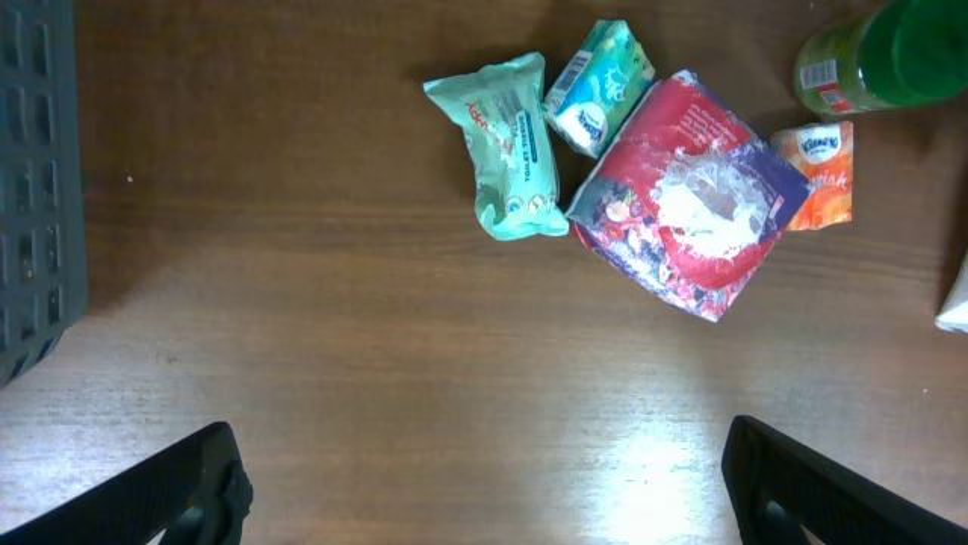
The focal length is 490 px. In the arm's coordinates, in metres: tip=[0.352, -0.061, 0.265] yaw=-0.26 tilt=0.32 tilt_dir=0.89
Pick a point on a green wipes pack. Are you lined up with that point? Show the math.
Green wipes pack: at (489, 99)
Going straight down, the gripper lands at: (432, 260)
Offset right in the image: about 0.035 m
Offset up in the image: about 0.109 m
Image right, in the arm's axes = (cos(yaw), sin(yaw)) = (cos(-0.26), sin(-0.26)) = (0.966, -0.257)
Image up, in the arm's axes = (-sin(yaw), cos(yaw)) = (0.257, 0.966)
Move = offset right * image right + offset up * image up = 0.035 * (0.966, -0.257) + 0.109 * (0.257, 0.966) = (0.062, 0.096) m
Target = tip + move = (0.352, -0.061) + (0.062, 0.096) = (0.414, 0.035) m
Distance to move = sqrt(0.062^2 + 0.096^2) = 0.114 m
Lined up (within 0.02 m)? 0.114 >= 0.02, so no
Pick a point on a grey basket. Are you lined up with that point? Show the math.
Grey basket: at (41, 214)
Going straight down, the gripper lands at: (432, 260)
Offset right in the image: about -0.224 m
Offset up in the image: about 0.037 m
Image right, in the arm's axes = (cos(yaw), sin(yaw)) = (cos(-0.26), sin(-0.26)) = (0.966, -0.257)
Image up, in the arm's axes = (-sin(yaw), cos(yaw)) = (0.257, 0.966)
Move = offset right * image right + offset up * image up = -0.224 * (0.966, -0.257) + 0.037 * (0.257, 0.966) = (-0.207, 0.093) m
Target = tip + move = (0.352, -0.061) + (-0.207, 0.093) = (0.145, 0.032) m
Distance to move = sqrt((-0.207)^2 + 0.093^2) = 0.227 m
Lined up (within 0.02 m)? 0.227 >= 0.02, so no
